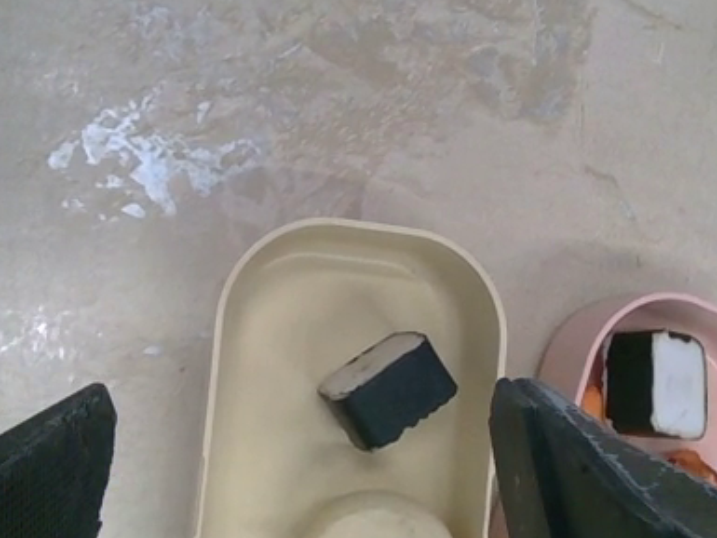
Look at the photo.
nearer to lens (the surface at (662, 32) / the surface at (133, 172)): the surface at (133, 172)
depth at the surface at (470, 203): 329 mm
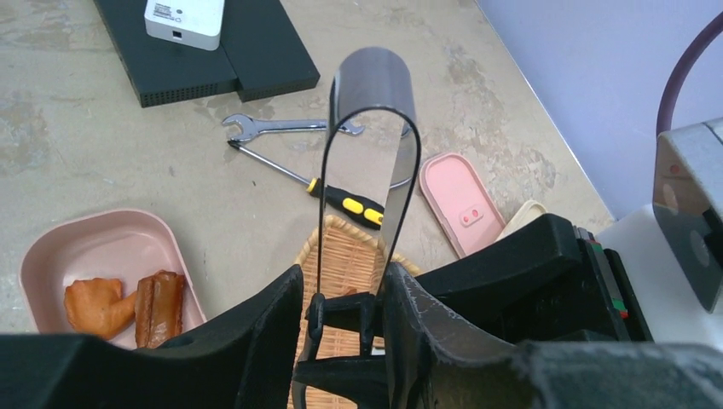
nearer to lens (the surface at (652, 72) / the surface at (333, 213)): the surface at (333, 213)
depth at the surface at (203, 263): 346 mm
